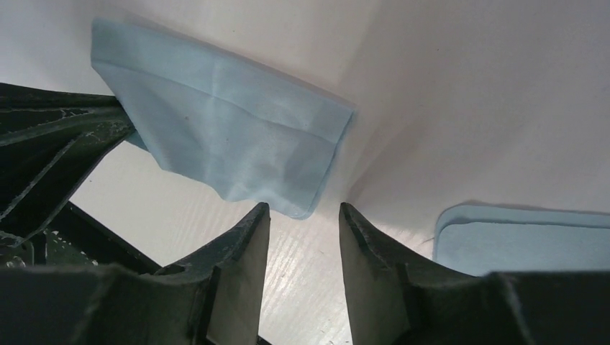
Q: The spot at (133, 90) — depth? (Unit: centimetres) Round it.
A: 17 cm
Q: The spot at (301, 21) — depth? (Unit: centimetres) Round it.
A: 13 cm
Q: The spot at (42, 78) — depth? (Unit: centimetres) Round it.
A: 19 cm
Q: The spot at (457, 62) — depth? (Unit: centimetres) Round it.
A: 11 cm
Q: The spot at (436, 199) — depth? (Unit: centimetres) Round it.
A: 14 cm
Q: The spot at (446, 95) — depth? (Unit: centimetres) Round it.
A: 12 cm
